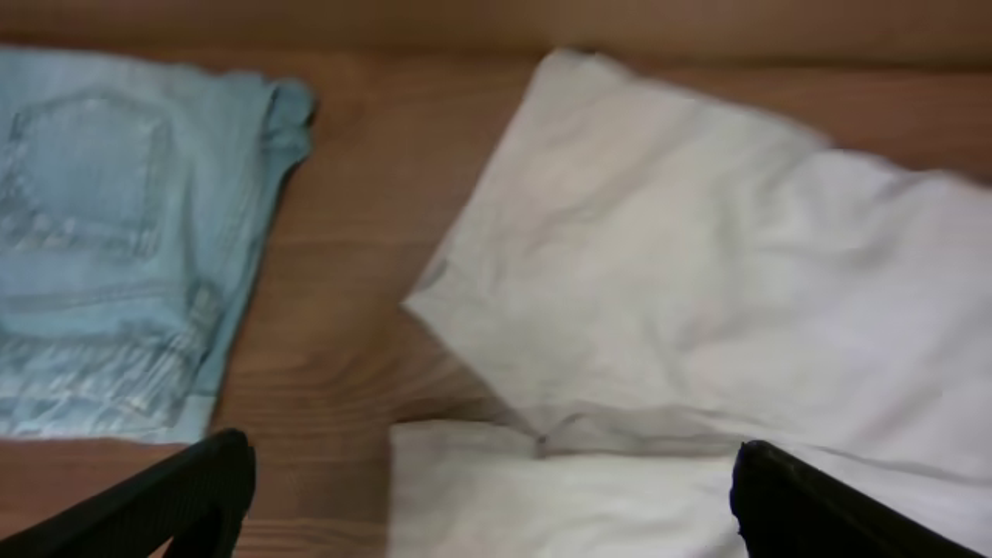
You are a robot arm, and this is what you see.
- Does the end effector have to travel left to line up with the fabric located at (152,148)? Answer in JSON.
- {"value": true}
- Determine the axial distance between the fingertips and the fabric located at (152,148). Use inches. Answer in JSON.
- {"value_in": 11.5}
